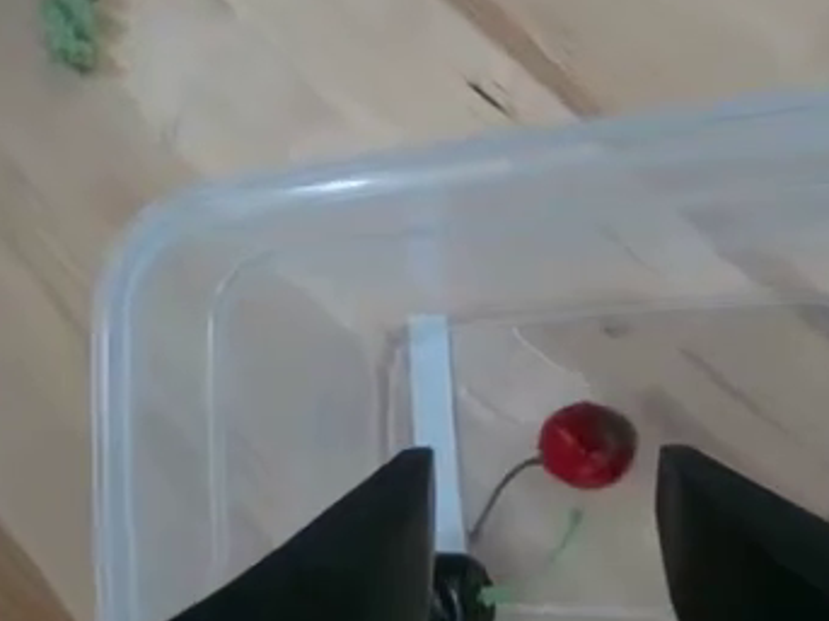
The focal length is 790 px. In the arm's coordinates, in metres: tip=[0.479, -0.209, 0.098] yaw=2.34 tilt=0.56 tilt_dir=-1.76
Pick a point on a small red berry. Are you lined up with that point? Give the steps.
Small red berry: at (586, 445)
Spot straight below the gripper: (651, 450)
Offset right in the image ≈ -0.013 m
Offset up in the image ≈ 0.002 m
Image right, in the arm's axes = (cos(yaw), sin(yaw)) = (cos(2.34), sin(2.34)) = (-0.696, 0.718)
Image up, in the arm's axes = (-sin(yaw), cos(yaw)) = (-0.718, -0.696)
Move = offset right × image right + offset up × image up = -0.013 × (-0.696, 0.718) + 0.002 × (-0.718, -0.696) = (0.008, -0.011) m
Goal = tip + move = (0.479, -0.209) + (0.008, -0.011) = (0.487, -0.220) m
Length of the move = √(0.008² + (-0.011)²) = 0.014 m
Lined up (within 0.02 m)? 0.014 < 0.02, so yes
